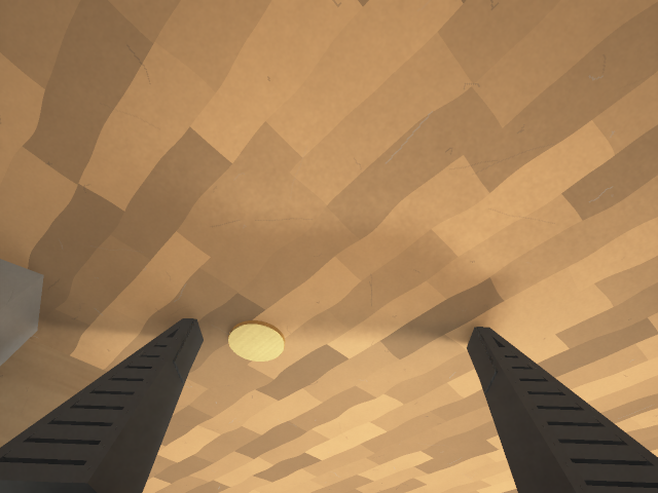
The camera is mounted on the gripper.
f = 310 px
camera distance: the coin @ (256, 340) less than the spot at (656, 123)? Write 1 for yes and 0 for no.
0

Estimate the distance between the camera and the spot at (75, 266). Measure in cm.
9.5 cm

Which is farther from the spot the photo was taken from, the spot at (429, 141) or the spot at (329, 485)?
The spot at (329, 485)

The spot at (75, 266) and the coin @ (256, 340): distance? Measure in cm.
6.0 cm

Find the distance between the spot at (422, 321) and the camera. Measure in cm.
10.5 cm

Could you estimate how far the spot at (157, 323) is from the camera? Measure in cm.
10.8 cm

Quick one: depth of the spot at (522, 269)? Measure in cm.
9.2 cm

